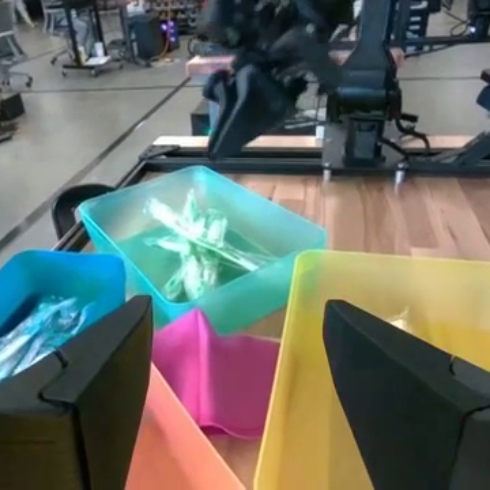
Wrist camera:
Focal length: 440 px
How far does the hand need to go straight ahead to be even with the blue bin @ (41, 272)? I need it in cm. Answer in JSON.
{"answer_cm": 34.1}
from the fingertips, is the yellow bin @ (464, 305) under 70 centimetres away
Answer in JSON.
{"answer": true}
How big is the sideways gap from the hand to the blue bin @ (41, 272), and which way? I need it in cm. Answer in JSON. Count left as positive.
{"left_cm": 18.3}
